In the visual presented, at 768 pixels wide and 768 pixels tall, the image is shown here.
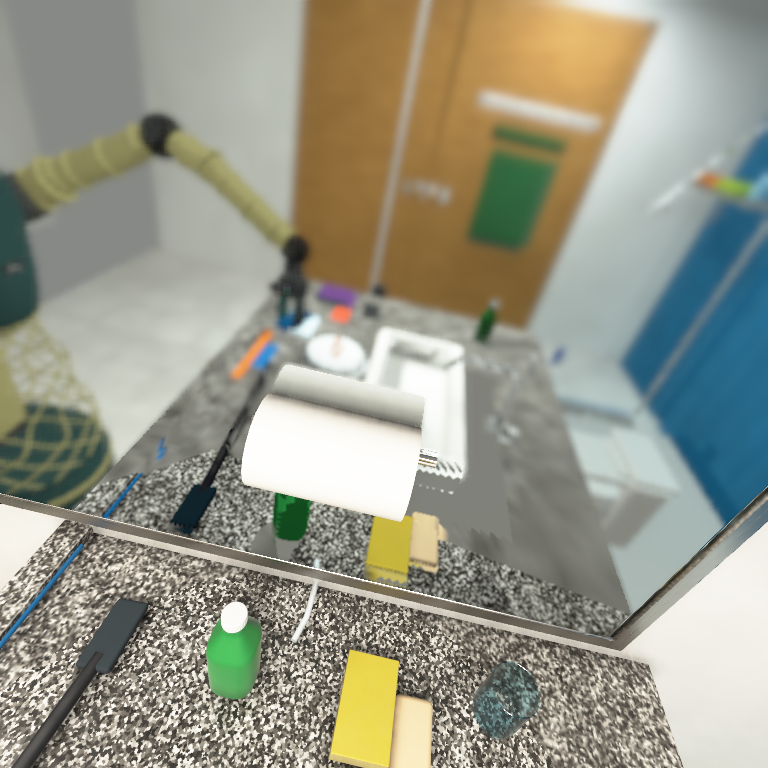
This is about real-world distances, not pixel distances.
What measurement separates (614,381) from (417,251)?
9.43 inches

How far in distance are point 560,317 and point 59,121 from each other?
1.557 ft

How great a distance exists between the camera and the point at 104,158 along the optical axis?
381 millimetres

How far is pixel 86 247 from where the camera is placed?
432mm

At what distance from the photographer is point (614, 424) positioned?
466mm

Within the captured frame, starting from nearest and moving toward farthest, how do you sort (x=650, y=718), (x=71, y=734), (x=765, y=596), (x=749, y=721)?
(x=71, y=734)
(x=765, y=596)
(x=650, y=718)
(x=749, y=721)

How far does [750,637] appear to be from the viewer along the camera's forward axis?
0.691m

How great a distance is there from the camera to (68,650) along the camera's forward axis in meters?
0.627

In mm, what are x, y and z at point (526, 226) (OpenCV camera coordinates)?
(121, -134, 366)

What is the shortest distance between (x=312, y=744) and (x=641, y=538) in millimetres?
526

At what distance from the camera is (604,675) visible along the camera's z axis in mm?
745

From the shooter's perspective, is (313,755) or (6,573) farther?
(6,573)

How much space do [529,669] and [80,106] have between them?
3.107 feet

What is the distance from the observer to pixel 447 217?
0.371 meters

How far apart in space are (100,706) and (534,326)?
0.742m

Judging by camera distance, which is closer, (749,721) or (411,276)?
(411,276)

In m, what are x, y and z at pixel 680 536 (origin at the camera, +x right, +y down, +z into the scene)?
(0.376, 0.193, 0.547)

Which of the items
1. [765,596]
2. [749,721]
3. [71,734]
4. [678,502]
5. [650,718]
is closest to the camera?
[678,502]

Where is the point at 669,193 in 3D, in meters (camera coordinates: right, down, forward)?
(0.224, -0.150, 0.339)

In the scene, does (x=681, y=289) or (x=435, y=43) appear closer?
(x=435, y=43)

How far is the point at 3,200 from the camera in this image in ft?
1.364

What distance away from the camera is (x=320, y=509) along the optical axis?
611mm

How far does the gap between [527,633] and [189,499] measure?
625 millimetres
